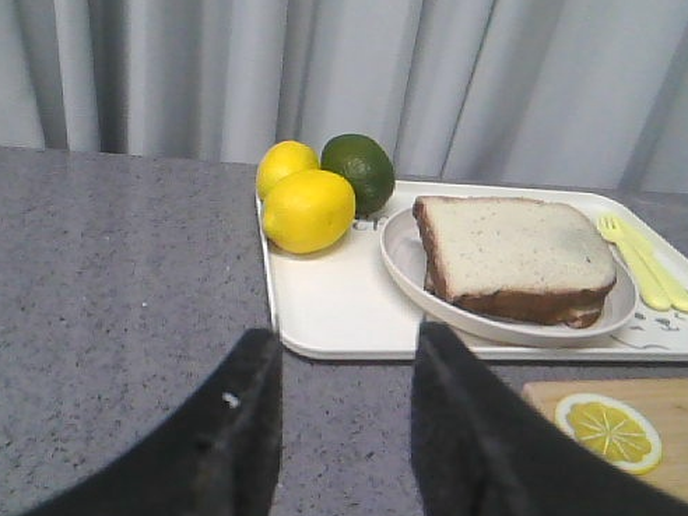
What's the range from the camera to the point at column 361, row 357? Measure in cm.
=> 43.9 centimeters
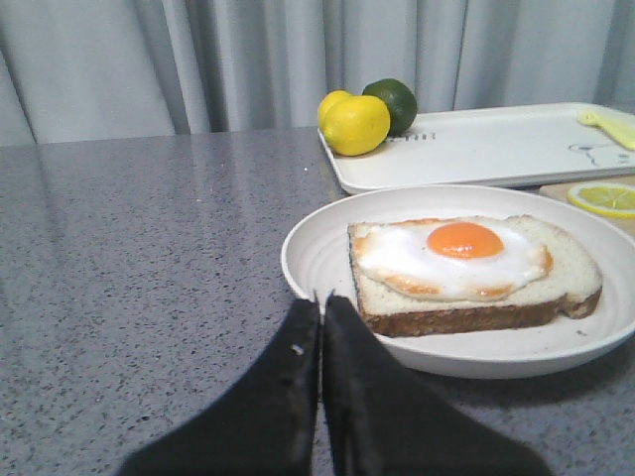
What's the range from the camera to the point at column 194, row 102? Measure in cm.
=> 68.2 centimeters
